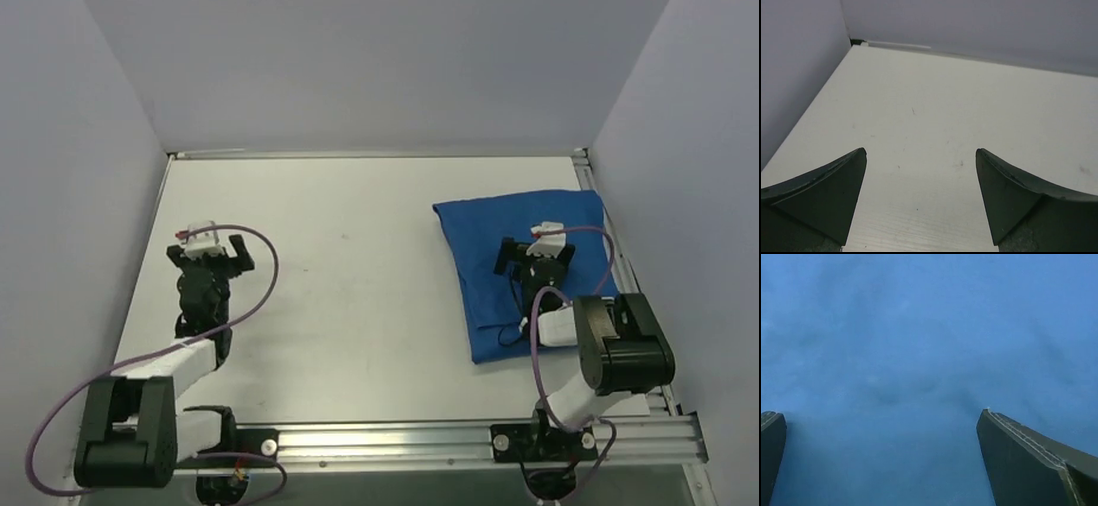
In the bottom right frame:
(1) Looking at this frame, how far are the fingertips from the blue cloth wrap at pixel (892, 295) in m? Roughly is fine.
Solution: About 0.06 m from the blue cloth wrap at pixel (892, 295).
